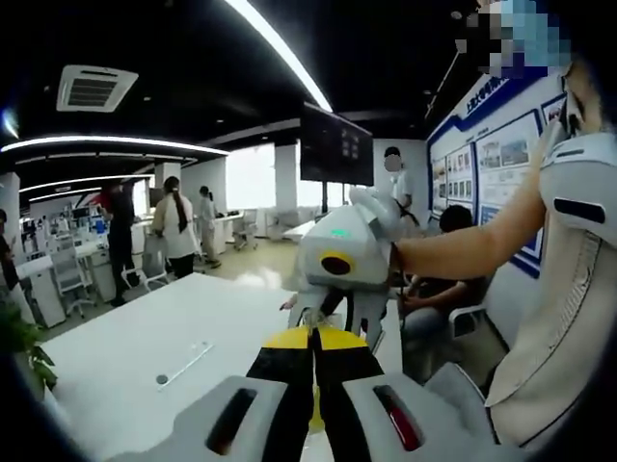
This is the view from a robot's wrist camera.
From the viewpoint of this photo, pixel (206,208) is 322.2 centimetres away.
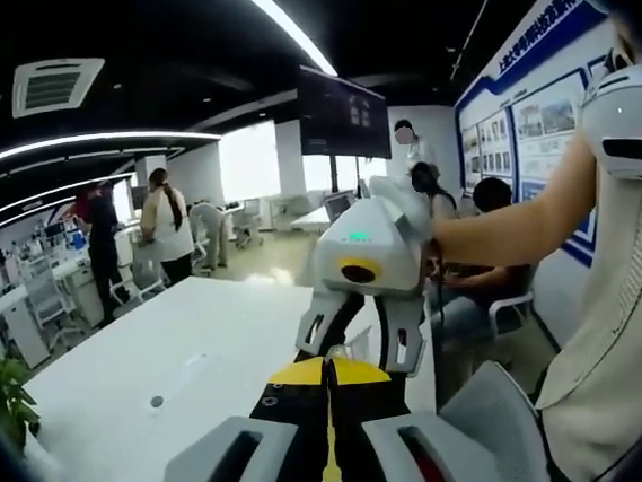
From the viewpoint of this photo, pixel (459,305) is 99.8 centimetres away.
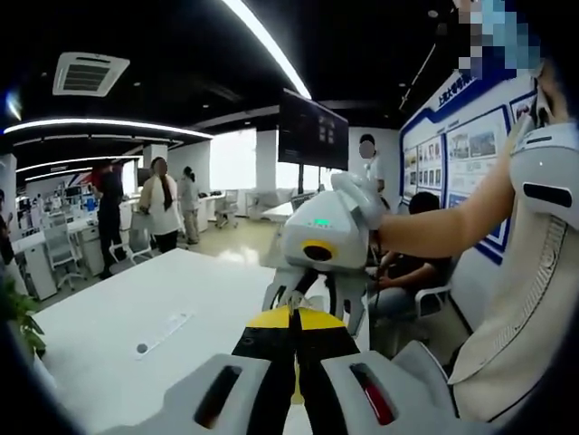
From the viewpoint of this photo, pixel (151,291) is 61.9 centimetres away.
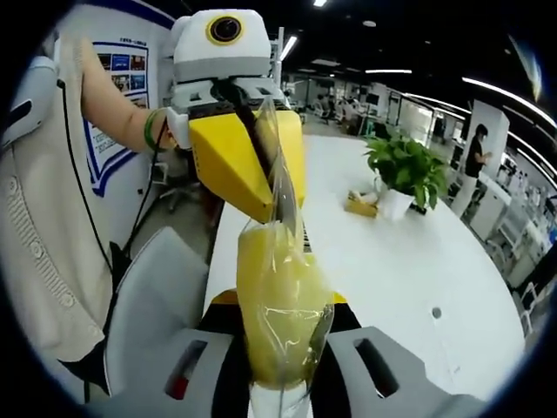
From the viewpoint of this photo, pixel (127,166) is 130.6 centimetres away.
